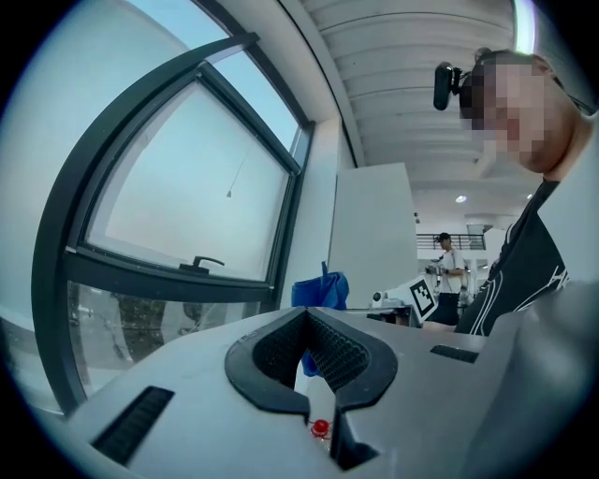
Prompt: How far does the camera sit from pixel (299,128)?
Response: 1161 millimeters

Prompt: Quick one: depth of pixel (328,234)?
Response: 761 millimeters

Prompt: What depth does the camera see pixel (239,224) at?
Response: 650 millimeters

